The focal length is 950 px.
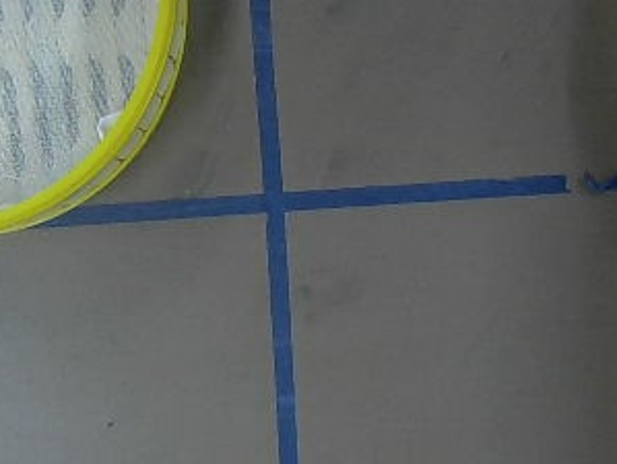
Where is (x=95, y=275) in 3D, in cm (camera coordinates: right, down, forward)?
(-10.9, 2.2, 48.7)

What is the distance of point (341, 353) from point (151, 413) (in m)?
0.104

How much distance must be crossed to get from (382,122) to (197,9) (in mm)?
110

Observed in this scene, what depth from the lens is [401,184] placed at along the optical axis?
0.498 m

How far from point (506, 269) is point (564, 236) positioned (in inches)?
1.38

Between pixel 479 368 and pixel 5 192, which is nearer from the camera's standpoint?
pixel 5 192

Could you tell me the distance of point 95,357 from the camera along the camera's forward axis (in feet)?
1.606

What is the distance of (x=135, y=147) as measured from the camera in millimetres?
456

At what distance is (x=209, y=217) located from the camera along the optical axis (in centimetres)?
49.1

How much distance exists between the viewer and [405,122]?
0.496 m

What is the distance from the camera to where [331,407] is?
0.500m

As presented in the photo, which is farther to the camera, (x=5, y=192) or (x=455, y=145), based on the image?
(x=455, y=145)

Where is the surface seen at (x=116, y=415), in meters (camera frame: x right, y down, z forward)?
(-0.100, 0.096, 0.491)

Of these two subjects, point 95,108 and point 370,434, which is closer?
point 95,108

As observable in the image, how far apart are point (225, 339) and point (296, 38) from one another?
0.158 meters

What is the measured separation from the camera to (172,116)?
48.7cm

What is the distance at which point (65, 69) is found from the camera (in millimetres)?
448

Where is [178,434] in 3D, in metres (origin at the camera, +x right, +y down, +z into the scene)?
(-0.068, 0.106, 0.494)

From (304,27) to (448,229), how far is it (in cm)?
12.7

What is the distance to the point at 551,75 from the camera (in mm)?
502
